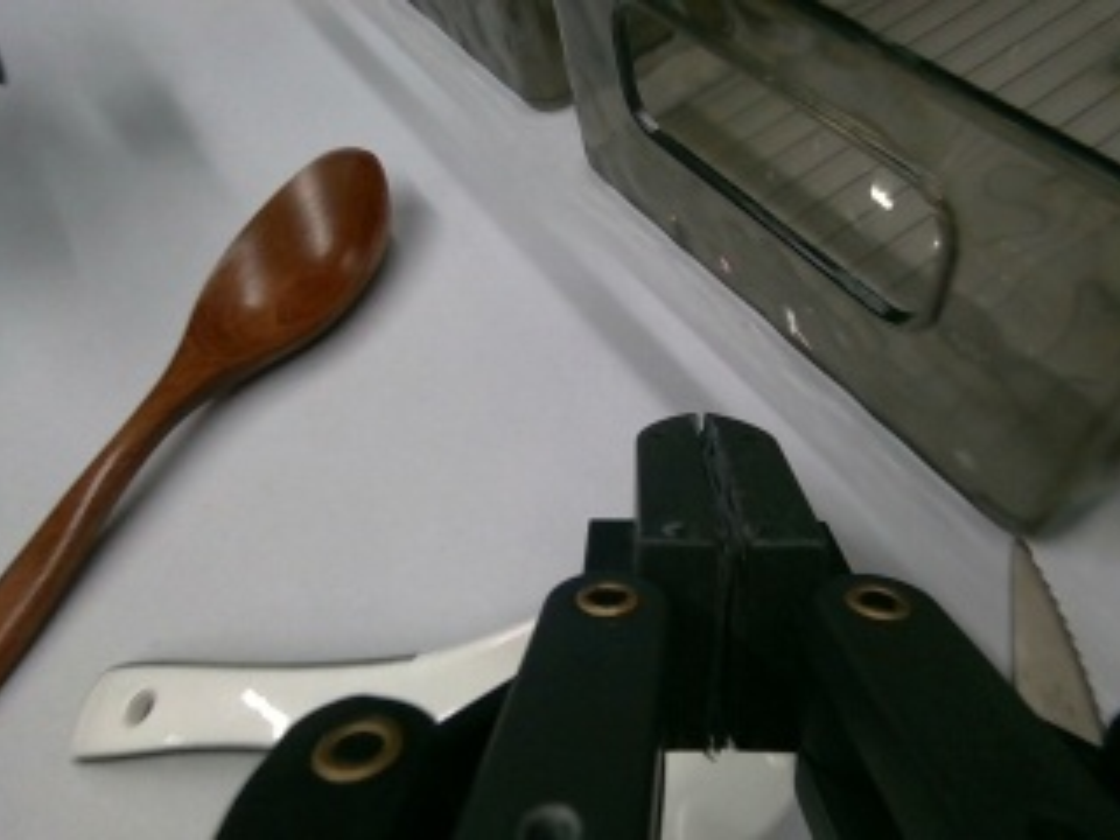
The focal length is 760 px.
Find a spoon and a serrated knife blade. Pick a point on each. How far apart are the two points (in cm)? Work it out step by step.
Spoon: pixel (292, 274), depth ≈ 18.1 cm
Serrated knife blade: pixel (1051, 687), depth ≈ 12.3 cm
Offset in the image plane ≈ 16.8 cm
Depth offset = 18.1 − 12.3 = 5.8 cm
Straight-line distance = √(offset in the image plane² + depth offset²) = √(16.8² + 5.8²) = 17.8 cm
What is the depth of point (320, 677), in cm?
12.9
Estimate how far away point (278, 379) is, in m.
0.184
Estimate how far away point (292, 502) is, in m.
0.165
